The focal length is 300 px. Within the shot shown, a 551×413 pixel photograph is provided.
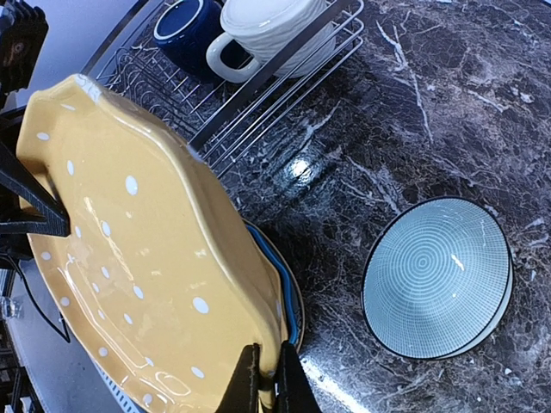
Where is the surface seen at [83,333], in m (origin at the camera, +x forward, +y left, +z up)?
(0.160, 0.124, -0.085)

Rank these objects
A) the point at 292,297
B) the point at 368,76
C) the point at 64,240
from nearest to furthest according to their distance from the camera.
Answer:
the point at 64,240
the point at 292,297
the point at 368,76

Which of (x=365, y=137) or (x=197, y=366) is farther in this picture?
(x=365, y=137)

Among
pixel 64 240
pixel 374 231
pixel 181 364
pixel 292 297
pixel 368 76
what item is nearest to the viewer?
pixel 181 364

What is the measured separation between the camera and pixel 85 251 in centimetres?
14.3

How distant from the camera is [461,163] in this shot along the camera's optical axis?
0.233m

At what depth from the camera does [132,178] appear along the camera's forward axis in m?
0.103

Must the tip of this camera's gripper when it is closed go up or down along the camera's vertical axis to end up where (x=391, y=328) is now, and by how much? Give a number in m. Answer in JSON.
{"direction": "down", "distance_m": 0.029}

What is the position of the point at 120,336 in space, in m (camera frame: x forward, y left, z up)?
(0.145, 0.085, -0.075)

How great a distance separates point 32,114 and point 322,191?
250 mm

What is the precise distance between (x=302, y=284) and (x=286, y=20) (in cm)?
24.1

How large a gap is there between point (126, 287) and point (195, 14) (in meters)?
0.281

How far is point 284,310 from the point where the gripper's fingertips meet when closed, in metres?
0.138

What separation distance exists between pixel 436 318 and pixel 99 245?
232 millimetres

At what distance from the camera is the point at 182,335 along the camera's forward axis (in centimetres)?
11.3

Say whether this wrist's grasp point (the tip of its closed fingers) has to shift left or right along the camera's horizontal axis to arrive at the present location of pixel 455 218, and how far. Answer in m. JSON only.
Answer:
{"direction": "right", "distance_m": 0.126}

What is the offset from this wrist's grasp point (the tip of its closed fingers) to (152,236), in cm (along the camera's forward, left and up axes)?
(1.2, 4.4, 4.1)

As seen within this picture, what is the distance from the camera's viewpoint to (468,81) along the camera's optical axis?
0.238m

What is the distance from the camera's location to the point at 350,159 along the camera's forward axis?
0.282 meters

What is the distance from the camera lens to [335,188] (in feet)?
0.932

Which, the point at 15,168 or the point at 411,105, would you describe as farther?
the point at 411,105

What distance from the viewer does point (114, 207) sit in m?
0.116

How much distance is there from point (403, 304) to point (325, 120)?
0.198 metres

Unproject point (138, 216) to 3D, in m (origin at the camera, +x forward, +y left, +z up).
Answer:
(0.107, 0.050, -0.004)

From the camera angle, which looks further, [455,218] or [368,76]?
[368,76]

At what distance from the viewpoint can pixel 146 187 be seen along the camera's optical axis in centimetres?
10.0

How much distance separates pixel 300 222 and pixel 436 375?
0.203 meters
